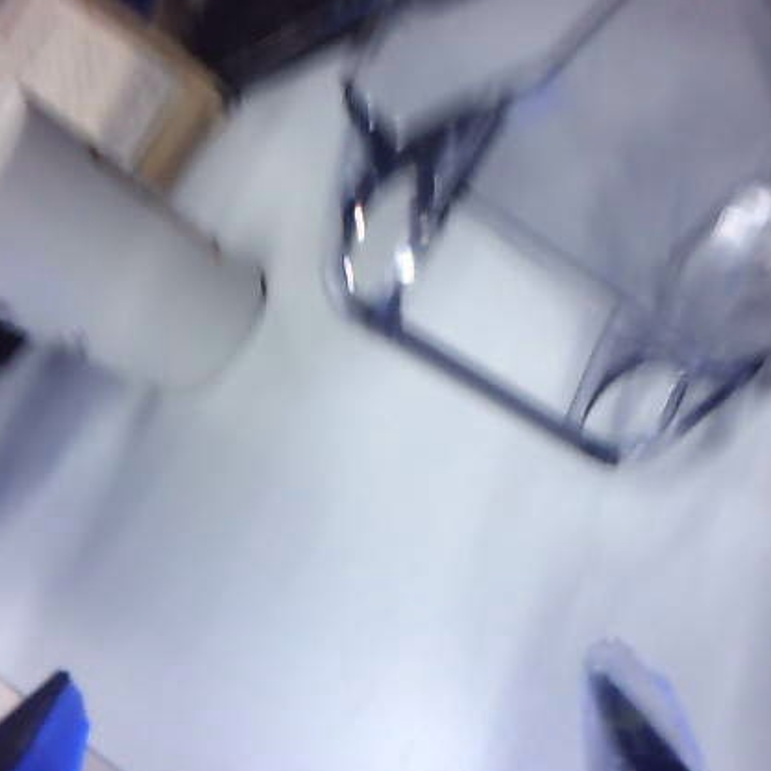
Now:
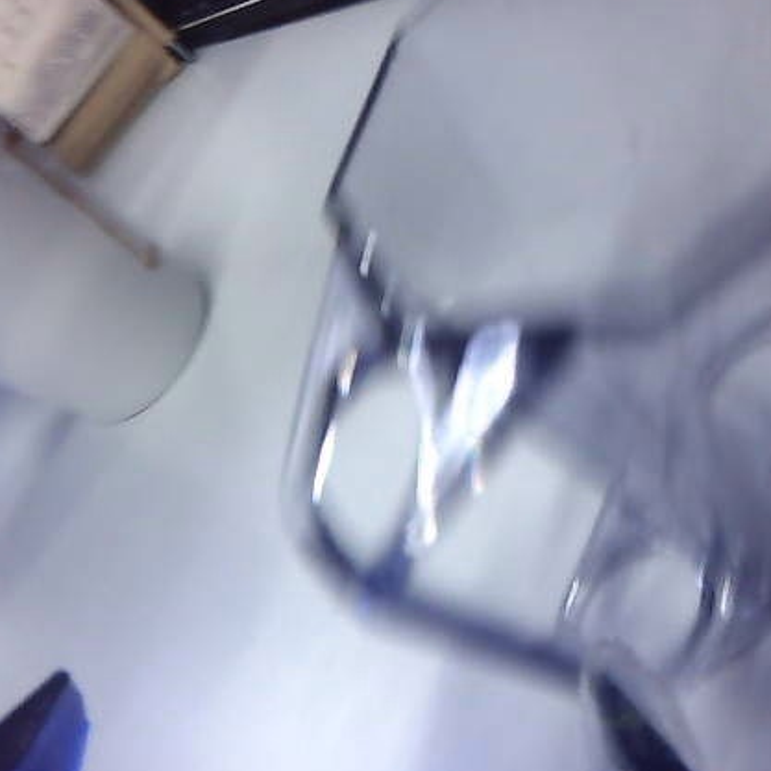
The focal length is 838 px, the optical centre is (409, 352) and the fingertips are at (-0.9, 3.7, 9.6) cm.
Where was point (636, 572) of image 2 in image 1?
[626, 382]
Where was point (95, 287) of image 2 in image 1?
[170, 273]
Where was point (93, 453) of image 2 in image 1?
[176, 423]
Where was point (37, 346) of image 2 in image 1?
[126, 319]
